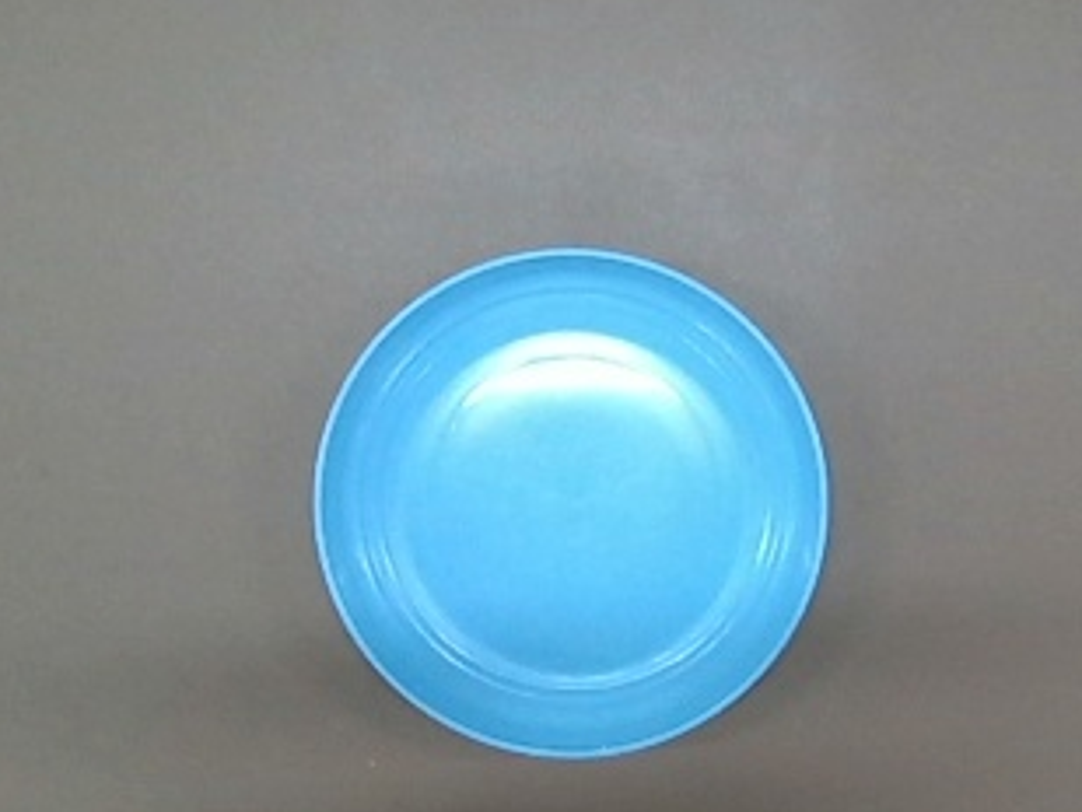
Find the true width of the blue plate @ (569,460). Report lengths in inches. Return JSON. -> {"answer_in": 7.8}
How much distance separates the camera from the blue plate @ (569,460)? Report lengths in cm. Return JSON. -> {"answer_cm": 54.1}
